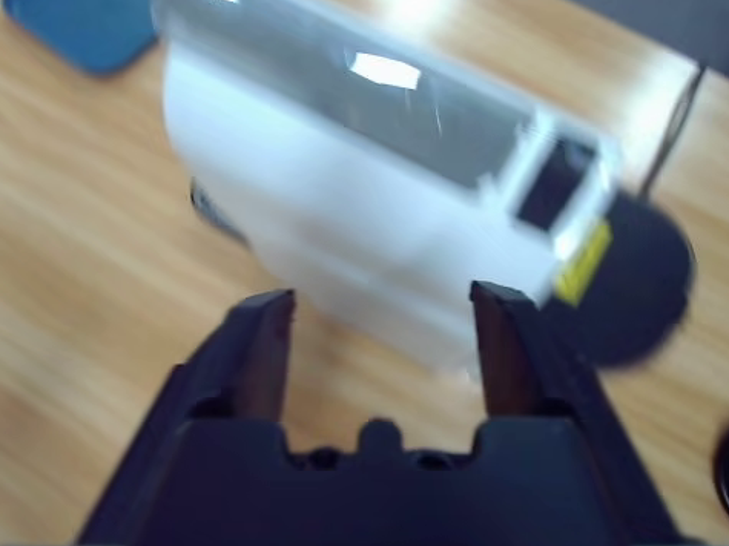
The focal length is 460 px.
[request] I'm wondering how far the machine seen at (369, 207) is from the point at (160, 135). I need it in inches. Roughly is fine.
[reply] 13 in.
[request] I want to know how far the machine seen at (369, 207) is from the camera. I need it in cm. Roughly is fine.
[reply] 20 cm.
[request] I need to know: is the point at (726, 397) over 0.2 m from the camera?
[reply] Yes.
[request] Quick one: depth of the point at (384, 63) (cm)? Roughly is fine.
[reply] 20 cm.
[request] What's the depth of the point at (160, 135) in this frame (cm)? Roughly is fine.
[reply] 44 cm.
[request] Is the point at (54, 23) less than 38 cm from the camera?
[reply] No.
